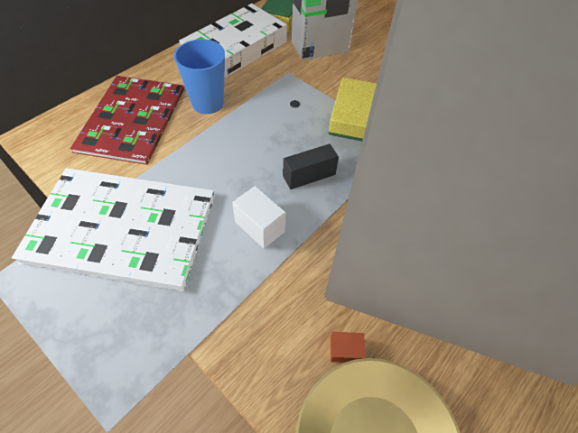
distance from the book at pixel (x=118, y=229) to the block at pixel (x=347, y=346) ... 34 cm
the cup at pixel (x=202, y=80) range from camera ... 67 cm
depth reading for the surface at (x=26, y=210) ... 139 cm
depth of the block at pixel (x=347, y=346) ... 50 cm
